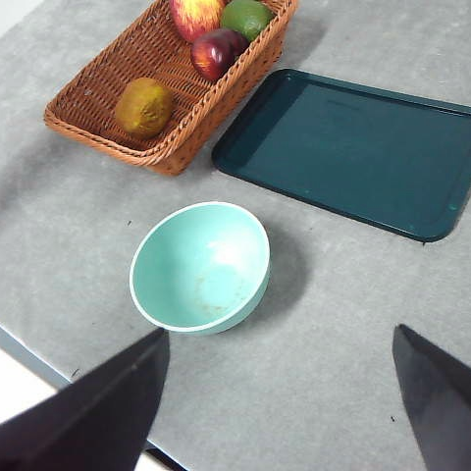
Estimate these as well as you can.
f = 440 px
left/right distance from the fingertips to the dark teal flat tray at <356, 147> 7.8 cm right
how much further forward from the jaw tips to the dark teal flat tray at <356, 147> 35.4 cm
